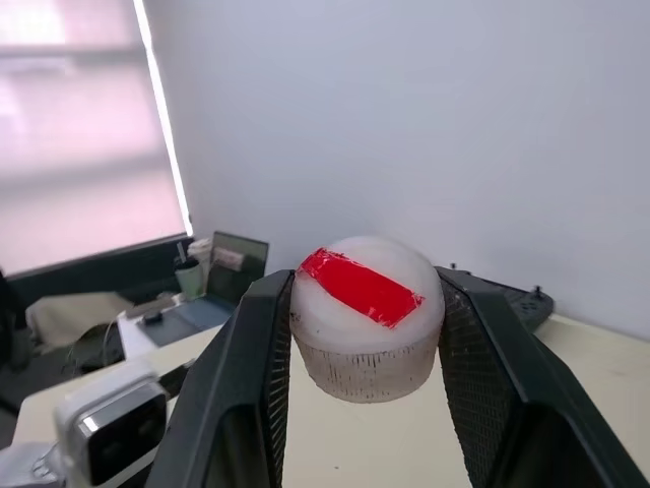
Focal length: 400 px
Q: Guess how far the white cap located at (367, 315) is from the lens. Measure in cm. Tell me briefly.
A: 8.1 centimetres.
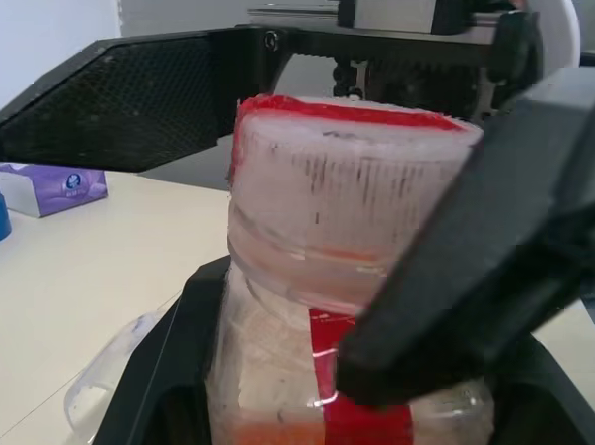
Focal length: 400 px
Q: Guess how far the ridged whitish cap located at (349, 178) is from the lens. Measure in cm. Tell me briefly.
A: 5.4 centimetres.
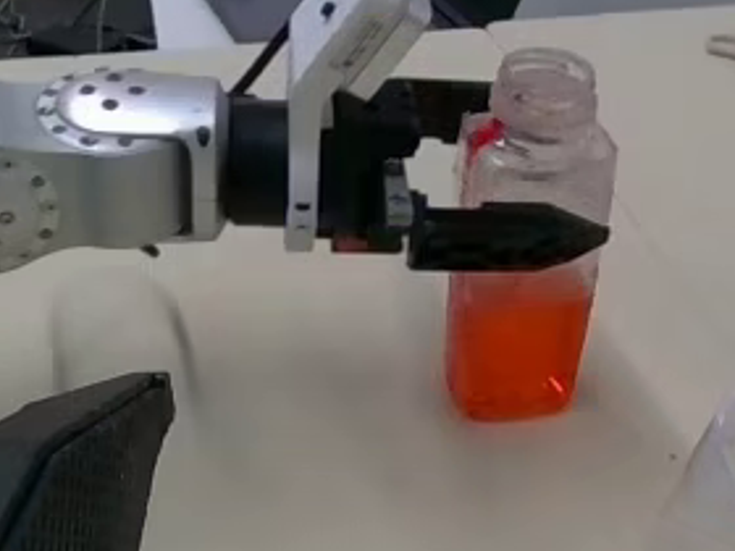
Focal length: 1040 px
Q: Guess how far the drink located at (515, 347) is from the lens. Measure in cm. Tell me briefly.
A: 42.8 centimetres.
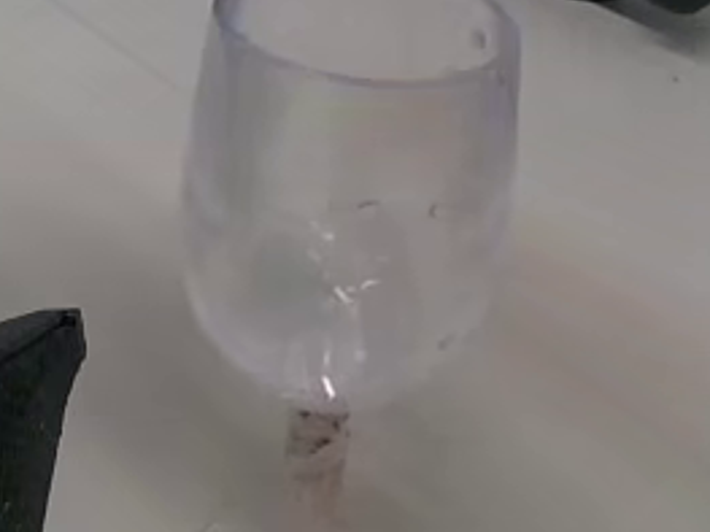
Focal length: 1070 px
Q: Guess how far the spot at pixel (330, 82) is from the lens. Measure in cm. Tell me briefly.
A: 19.5 centimetres.
